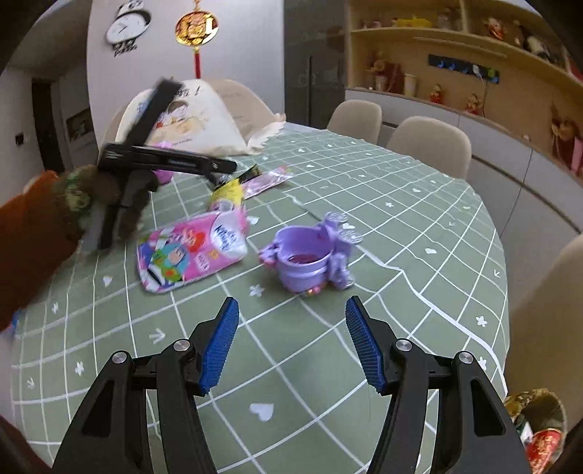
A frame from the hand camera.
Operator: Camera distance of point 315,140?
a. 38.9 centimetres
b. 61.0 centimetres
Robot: b
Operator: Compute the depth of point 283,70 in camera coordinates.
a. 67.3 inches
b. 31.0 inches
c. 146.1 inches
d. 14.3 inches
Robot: a
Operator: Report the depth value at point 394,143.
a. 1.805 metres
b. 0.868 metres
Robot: b
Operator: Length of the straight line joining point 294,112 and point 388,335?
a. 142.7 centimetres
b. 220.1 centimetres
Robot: b
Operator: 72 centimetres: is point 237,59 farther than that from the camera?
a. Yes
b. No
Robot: a
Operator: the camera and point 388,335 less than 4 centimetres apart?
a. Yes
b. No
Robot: b
